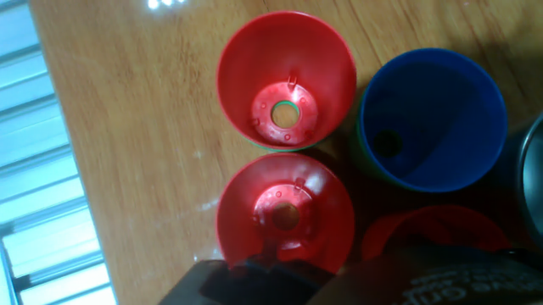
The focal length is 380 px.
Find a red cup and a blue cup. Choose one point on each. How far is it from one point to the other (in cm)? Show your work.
Red cup: pixel (283, 180), depth ≈ 29.5 cm
Blue cup: pixel (430, 132), depth ≈ 28.0 cm
Offset in the image plane ≈ 11.3 cm
Depth offset = 29.5 - 28.0 = 1.5 cm
Straight-line distance = sqrt(offset in the image plane^2 + depth offset^2) = sqrt(11.3^2 + 1.5^2) = 11.4 cm
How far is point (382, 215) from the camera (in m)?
0.300
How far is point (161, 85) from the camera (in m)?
0.314
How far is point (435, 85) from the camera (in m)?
0.237
